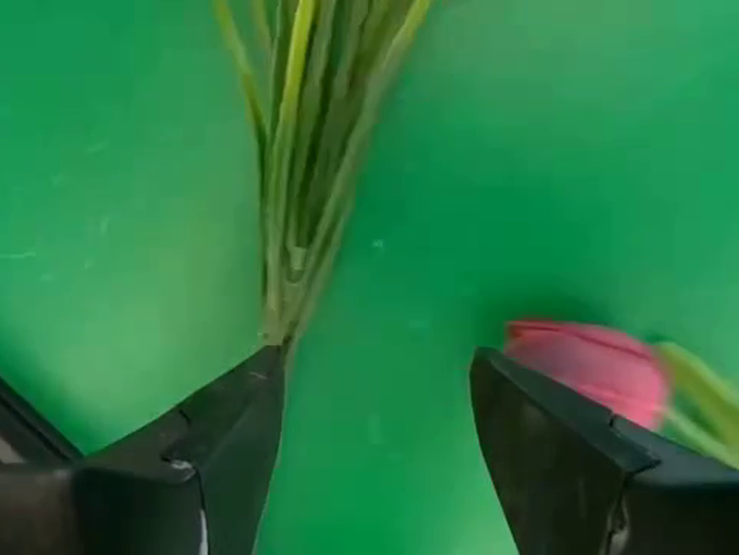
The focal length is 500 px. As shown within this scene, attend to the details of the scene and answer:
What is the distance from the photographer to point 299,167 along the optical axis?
5.20 inches

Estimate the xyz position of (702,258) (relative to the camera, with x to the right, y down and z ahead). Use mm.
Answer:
(90, -5, 141)

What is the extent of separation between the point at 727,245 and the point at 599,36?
0.215ft

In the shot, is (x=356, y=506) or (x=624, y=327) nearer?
(x=624, y=327)

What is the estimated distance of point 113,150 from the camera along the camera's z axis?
0.138 meters

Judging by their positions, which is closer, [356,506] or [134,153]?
[134,153]

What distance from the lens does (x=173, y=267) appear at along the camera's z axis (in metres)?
0.149

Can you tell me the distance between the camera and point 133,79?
132 millimetres

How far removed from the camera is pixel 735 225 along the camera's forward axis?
138mm

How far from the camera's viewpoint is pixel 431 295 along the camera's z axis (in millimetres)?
148

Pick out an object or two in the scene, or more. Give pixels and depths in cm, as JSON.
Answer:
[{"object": "pink bud", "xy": [588, 367], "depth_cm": 13.4}]

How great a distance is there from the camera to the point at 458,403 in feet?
0.519

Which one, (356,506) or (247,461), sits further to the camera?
(356,506)

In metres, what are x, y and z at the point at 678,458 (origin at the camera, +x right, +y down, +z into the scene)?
(0.038, 0.022, 0.063)

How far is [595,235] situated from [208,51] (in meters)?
0.115

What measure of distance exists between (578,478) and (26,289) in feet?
0.539

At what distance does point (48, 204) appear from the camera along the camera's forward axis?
0.144 metres

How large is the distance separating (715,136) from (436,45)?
0.074 meters
